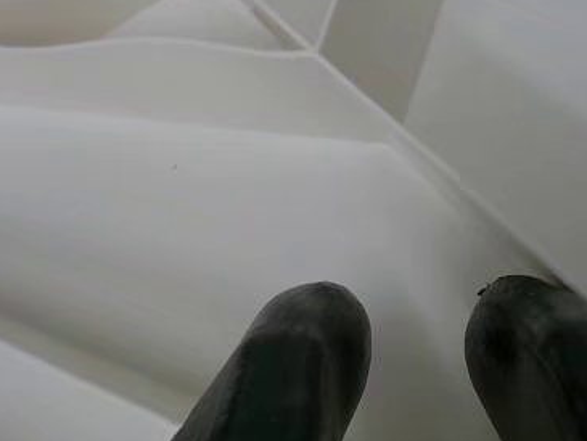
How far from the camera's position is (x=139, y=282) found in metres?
0.171

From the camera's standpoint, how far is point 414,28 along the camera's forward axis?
0.155 meters

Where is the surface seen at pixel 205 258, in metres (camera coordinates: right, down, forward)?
(-0.021, 0.009, 0.162)

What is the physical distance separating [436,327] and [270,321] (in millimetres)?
45

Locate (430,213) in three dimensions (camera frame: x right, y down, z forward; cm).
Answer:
(2.8, -0.2, 13.5)

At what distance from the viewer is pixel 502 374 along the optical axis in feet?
0.272

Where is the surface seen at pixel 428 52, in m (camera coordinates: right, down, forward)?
(0.032, -0.040, 0.156)

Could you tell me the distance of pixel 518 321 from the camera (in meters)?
0.079

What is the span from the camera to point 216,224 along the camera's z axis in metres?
0.165

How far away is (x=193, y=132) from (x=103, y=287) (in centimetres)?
4.7

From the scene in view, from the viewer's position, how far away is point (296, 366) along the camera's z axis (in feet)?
0.238

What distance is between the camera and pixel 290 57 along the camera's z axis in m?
0.143

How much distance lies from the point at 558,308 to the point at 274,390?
36 millimetres

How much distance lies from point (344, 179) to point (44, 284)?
9.3cm

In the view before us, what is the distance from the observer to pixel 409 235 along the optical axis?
0.134m

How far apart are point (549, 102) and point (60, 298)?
0.438ft

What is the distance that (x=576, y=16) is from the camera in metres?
0.141

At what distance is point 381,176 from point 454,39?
0.038m
